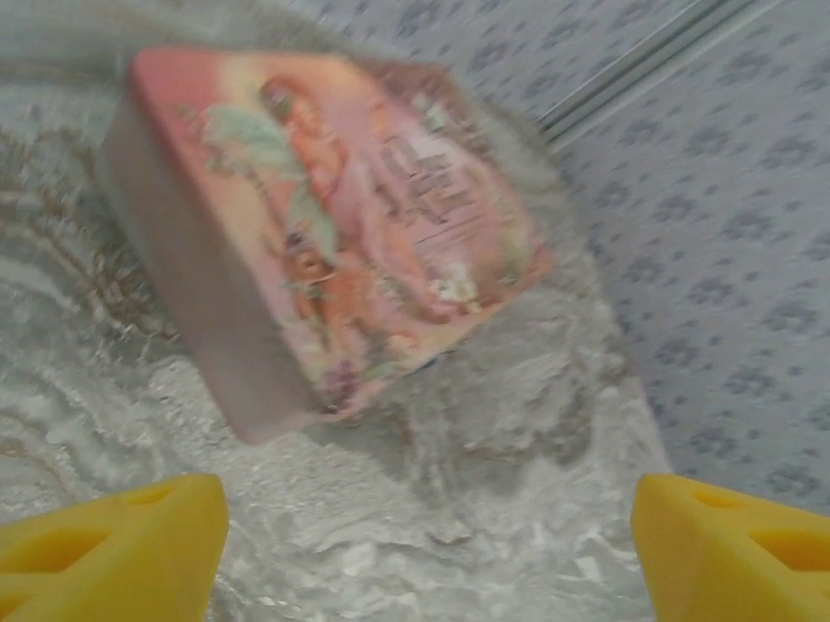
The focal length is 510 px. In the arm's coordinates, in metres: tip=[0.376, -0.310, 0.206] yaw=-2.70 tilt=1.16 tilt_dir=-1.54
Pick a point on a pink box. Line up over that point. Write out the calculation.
Pink box: at (327, 226)
Spot straight below the gripper: (128, 568)
Gap right in the image ≈ 0.024 m
Gap up in the image ≈ 0.144 m
Image right, in the arm's axes = (cos(yaw), sin(yaw)) = (cos(-2.70), sin(-2.70)) = (-0.904, -0.427)
Image up, in the arm's axes = (-sin(yaw), cos(yaw)) = (0.427, -0.904)
Move = gap right * image right + gap up * image up = 0.024 * (-0.904, -0.427) + 0.144 * (0.427, -0.904) = (0.040, -0.140) m
New position = tip + move = (0.376, -0.310) + (0.040, -0.140) = (0.416, -0.450) m
Length of the move = sqrt(0.040^2 + (-0.140)^2) = 0.146 m
Lined up before moving (within 0.02 m)? 0.146 >= 0.02, so no
